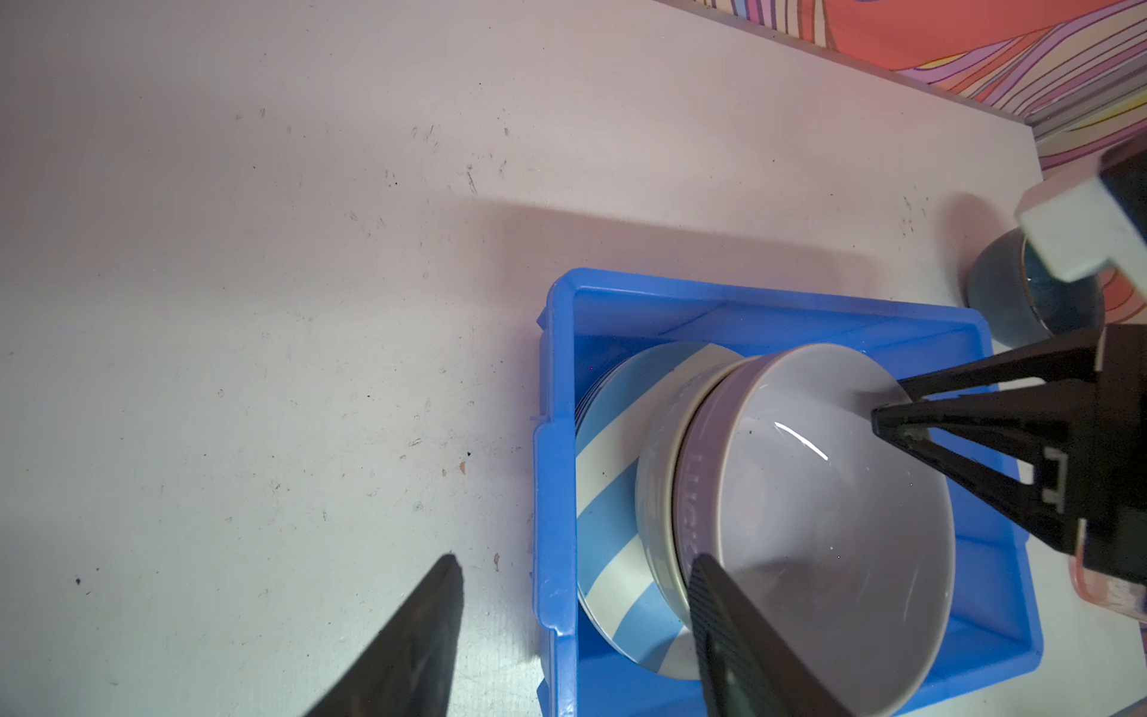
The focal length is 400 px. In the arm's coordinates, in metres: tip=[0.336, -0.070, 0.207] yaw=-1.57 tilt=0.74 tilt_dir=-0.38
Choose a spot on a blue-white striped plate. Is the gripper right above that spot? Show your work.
Blue-white striped plate: at (635, 621)
Going straight down, the gripper lands at: (483, 492)
Gap right in the image ≈ 0.088 m
Gap up in the image ≈ -0.068 m
Image right, in the arm's axes = (cos(yaw), sin(yaw)) = (cos(-1.57), sin(-1.57)) = (0.001, -1.000)
Image up, in the arm's axes = (-sin(yaw), cos(yaw)) = (1.000, 0.001)
Move = gap right * image right + gap up * image up = 0.088 * (0.001, -1.000) + (-0.068) * (1.000, 0.001) = (-0.068, -0.088) m
Goal = tip + move = (0.336, -0.070) + (-0.068, -0.088) = (0.268, -0.158) m
Length of the move = sqrt((-0.068)^2 + (-0.088)^2) = 0.111 m
Lined up (within 0.02 m)? 0.111 >= 0.02, so no
